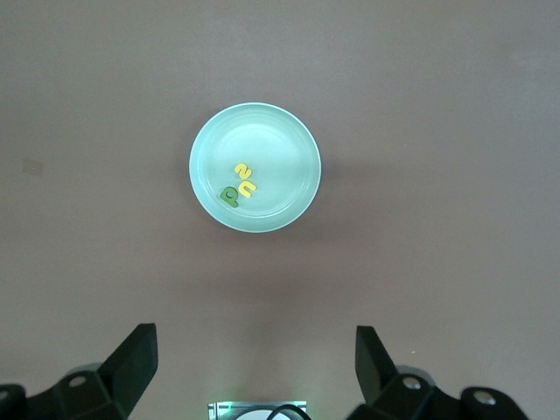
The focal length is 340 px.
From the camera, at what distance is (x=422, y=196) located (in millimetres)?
552

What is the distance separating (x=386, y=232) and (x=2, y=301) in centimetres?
67.4

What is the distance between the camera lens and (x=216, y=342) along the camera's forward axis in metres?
0.61

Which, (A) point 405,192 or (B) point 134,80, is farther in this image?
(A) point 405,192

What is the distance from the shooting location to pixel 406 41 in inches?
19.13

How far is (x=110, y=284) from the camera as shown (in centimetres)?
58.3

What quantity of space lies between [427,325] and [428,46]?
468 millimetres

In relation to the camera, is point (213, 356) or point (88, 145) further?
point (213, 356)

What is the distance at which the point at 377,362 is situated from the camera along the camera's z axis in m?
0.12

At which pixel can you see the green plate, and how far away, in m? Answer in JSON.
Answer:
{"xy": [276, 131], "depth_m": 0.514}

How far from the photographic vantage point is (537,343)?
2.067 feet

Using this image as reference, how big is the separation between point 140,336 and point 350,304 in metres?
0.51

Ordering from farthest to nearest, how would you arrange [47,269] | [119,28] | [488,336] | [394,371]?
[488,336]
[47,269]
[119,28]
[394,371]

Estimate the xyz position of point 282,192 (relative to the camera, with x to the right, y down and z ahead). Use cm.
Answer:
(0.0, -2.9, 54.2)

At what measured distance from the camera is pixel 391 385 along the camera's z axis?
0.341 feet

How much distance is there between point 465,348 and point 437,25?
1.829ft

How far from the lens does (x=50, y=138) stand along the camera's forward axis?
511 millimetres

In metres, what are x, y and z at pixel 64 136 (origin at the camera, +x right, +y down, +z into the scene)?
(-0.332, -0.115, 0.511)
